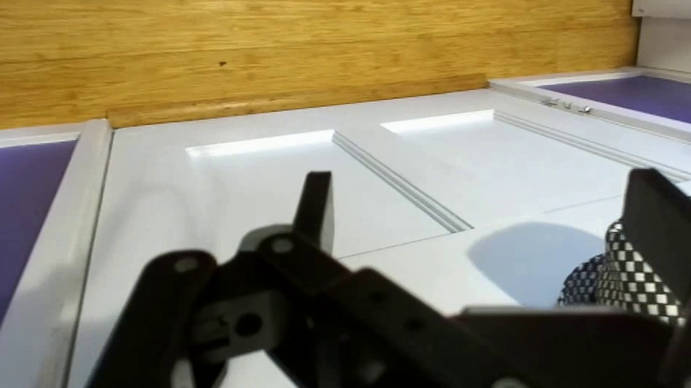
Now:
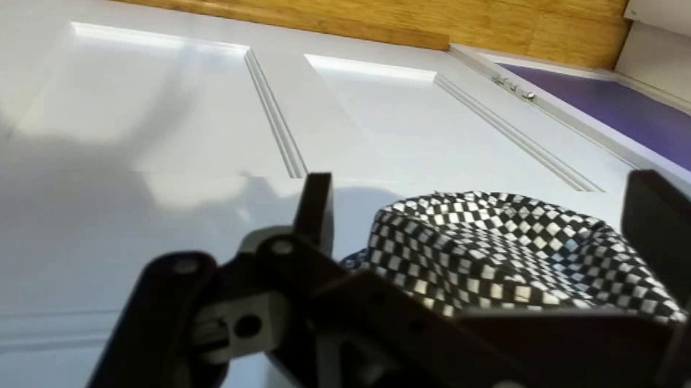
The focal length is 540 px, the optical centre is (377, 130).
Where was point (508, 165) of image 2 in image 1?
[602, 175]
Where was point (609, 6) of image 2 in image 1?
[617, 10]
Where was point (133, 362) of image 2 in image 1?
on the gripper
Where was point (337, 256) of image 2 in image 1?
[542, 281]
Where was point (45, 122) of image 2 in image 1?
[239, 236]
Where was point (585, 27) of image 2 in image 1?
[601, 34]
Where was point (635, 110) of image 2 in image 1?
[676, 97]
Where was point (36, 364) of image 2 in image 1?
out of view
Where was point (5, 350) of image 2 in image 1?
out of view
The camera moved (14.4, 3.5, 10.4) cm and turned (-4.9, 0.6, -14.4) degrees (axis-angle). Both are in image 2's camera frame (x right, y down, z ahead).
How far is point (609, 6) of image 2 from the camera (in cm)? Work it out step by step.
In image 1: (617, 10)
Lens distortion: small
Corrected for the turn = (617, 10) rotated by (4.9, -0.6, 14.4) degrees = (643, 26)
Parallax in x = 643 − 609 = 34 px
Pixels from centre = 643 − 377 = 266 px
Depth = (focal length × move right − pixels from centre × move ahead) ÷ parallax = (540 × 14.4 − 266 × 10.4) ÷ 34 = (7776 − 2766.4) ÷ 34 = 5009.6 ÷ 34 = 147.3 cm
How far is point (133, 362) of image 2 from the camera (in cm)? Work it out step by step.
In image 1: it moves with the camera, so can't triangulate
Depth by eye ≈ 8.3 cm
